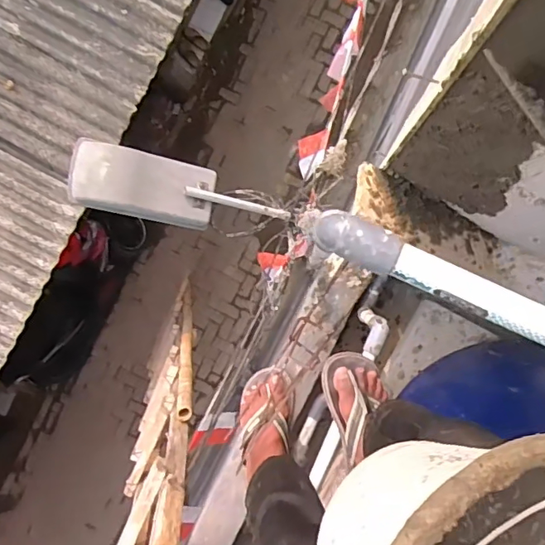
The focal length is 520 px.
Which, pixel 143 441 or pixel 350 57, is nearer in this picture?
pixel 350 57

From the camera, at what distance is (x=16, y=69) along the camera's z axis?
192.2 centimetres

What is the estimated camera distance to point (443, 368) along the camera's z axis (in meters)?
1.22

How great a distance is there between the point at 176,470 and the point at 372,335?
2.685 ft

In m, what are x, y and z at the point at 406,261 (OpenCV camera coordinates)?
(0.099, -0.008, 0.386)

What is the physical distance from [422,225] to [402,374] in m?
0.45

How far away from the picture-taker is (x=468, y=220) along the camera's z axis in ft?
3.40

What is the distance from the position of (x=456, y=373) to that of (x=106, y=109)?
1546mm

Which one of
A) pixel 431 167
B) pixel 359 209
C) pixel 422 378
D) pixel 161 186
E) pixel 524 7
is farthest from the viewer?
pixel 422 378

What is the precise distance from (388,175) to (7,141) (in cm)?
157.3

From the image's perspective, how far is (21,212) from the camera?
1.97 metres

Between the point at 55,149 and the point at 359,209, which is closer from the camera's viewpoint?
the point at 359,209

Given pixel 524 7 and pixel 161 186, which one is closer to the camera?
pixel 524 7

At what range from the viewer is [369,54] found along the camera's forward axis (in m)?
1.47

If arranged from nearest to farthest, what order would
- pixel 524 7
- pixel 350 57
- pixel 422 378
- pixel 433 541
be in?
1. pixel 433 541
2. pixel 524 7
3. pixel 422 378
4. pixel 350 57

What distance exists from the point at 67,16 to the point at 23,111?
383 mm

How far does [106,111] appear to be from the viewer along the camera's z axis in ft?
6.42

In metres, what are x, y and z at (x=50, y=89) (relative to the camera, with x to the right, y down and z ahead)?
(-0.818, -0.677, 1.922)

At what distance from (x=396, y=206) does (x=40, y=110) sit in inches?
60.99

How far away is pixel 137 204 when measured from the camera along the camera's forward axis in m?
1.11

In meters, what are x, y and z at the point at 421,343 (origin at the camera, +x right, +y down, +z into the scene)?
(0.360, 0.171, 1.261)

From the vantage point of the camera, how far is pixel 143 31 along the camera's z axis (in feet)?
6.36

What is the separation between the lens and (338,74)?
63.92 inches
